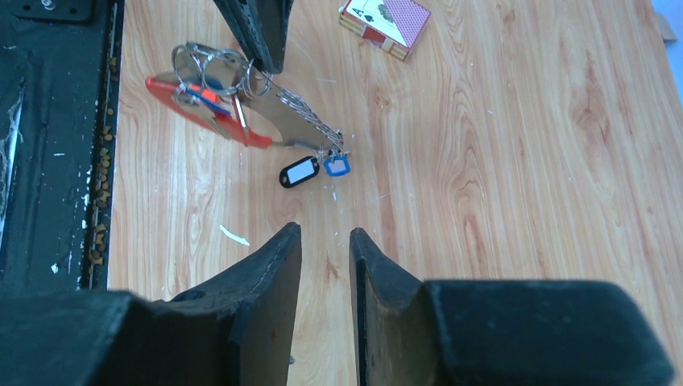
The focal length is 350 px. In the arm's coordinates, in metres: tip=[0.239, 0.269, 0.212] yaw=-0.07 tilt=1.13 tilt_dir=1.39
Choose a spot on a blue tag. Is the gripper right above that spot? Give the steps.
Blue tag: pixel (337, 166)
Spot straight below the gripper: (289, 257)
Gap right in the image ≈ 0.045 m
Gap up in the image ≈ 0.090 m
Image right, in the arm's axes = (cos(yaw), sin(yaw)) = (cos(-0.07), sin(-0.07)) = (0.998, -0.070)
Image up, in the arm's axes = (-sin(yaw), cos(yaw)) = (0.070, 0.998)
Move = gap right × image right + gap up × image up = 0.045 × (0.998, -0.070) + 0.090 × (0.070, 0.998) = (0.051, 0.087) m
Goal = tip + move = (0.239, 0.269) + (0.051, 0.087) = (0.290, 0.356) m
Length of the move = √(0.051² + 0.087²) = 0.101 m
Lined up (within 0.02 m)? 0.101 ≥ 0.02, so no
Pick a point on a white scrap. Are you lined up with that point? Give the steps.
White scrap: pixel (238, 239)
Spot straight below the gripper: (289, 257)
Gap right in the image ≈ -0.050 m
Gap up in the image ≈ 0.018 m
Image right, in the arm's axes = (cos(yaw), sin(yaw)) = (cos(-0.07), sin(-0.07)) = (0.998, -0.070)
Image up, in the arm's axes = (-sin(yaw), cos(yaw)) = (0.070, 0.998)
Move = gap right × image right + gap up × image up = -0.050 × (0.998, -0.070) + 0.018 × (0.070, 0.998) = (-0.049, 0.021) m
Goal = tip + move = (0.239, 0.269) + (-0.049, 0.021) = (0.190, 0.290) m
Length of the move = √((-0.049)² + 0.021²) = 0.053 m
Lined up (within 0.02 m)? 0.053 ≥ 0.02, so no
